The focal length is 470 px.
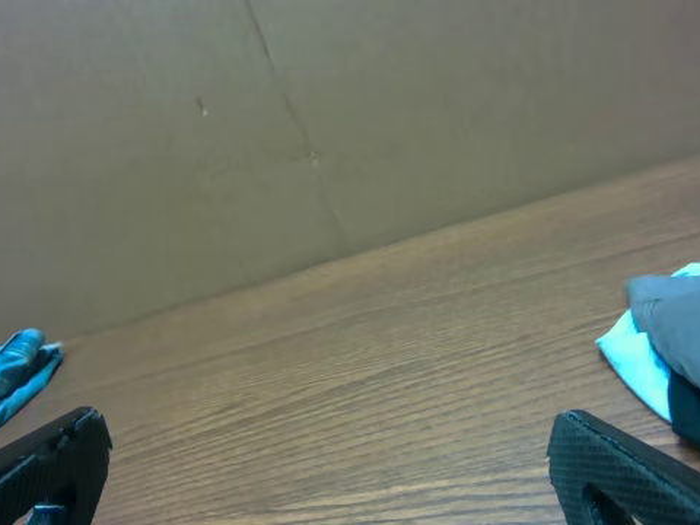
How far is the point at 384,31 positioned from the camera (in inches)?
20.87

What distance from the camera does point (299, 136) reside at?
1.917ft

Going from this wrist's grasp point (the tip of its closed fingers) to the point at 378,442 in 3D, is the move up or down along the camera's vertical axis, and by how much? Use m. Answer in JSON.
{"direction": "down", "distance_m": 0.095}

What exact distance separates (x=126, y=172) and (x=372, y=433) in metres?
0.470

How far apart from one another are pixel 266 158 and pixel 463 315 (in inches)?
12.52

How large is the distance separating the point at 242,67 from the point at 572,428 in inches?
21.74

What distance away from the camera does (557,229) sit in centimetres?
52.4

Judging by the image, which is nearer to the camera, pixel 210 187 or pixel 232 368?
pixel 232 368

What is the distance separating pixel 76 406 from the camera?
53.6 cm

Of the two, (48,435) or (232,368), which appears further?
(232,368)

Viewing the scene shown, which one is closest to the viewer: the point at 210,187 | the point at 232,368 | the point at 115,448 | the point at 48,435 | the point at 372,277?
the point at 48,435

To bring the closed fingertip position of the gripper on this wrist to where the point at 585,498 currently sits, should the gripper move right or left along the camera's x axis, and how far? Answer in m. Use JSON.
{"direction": "right", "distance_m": 0.046}

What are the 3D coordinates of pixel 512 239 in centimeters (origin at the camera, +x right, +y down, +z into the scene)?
(18.2, -2.5, 53.8)

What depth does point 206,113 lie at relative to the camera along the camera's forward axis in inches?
22.46

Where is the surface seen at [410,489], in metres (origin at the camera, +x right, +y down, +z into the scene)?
(0.038, 0.143, 0.299)

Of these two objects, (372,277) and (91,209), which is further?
(91,209)

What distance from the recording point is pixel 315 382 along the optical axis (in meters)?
0.427

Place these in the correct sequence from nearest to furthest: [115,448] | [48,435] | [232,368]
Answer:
[48,435] < [115,448] < [232,368]

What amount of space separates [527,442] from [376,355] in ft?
0.530

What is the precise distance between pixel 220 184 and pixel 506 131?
1.195 feet

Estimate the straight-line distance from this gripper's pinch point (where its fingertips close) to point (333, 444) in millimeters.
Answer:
279

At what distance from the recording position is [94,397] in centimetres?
54.0

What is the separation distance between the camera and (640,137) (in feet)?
1.898

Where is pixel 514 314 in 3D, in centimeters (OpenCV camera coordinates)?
(14.3, 4.5, 42.0)

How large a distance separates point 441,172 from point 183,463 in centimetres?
43.6

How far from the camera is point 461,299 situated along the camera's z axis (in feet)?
1.528

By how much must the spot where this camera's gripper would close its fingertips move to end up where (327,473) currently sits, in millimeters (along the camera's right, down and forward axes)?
(-11, 113, 236)
